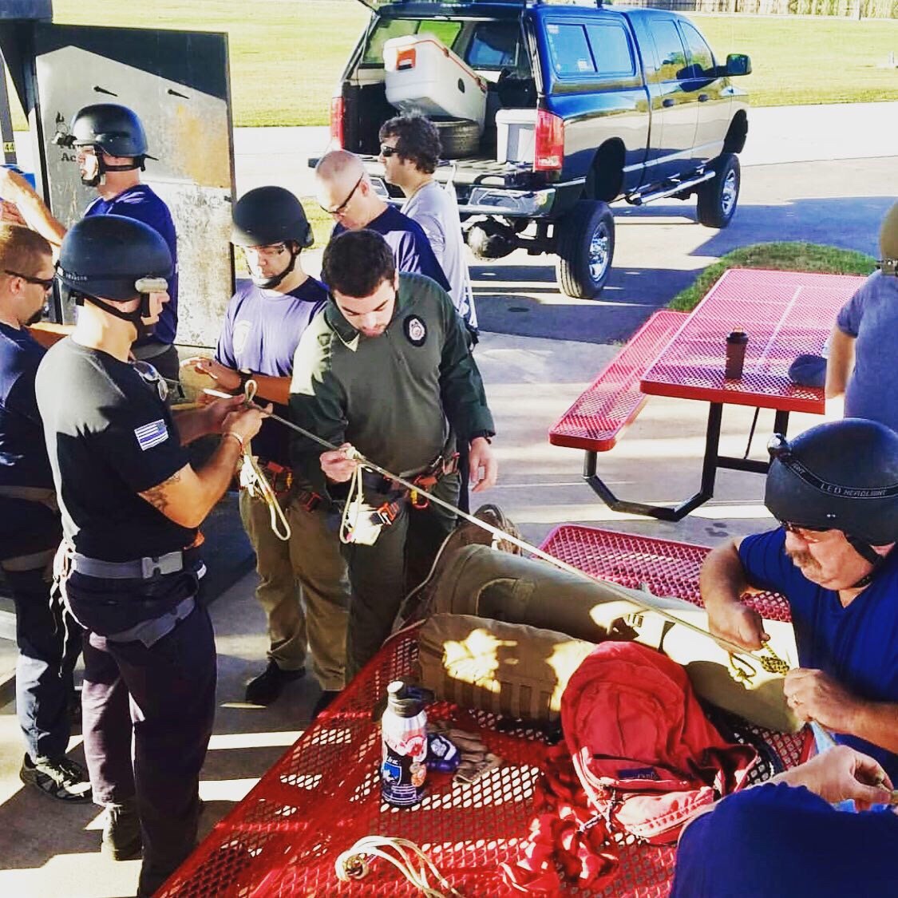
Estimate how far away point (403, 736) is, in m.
2.686
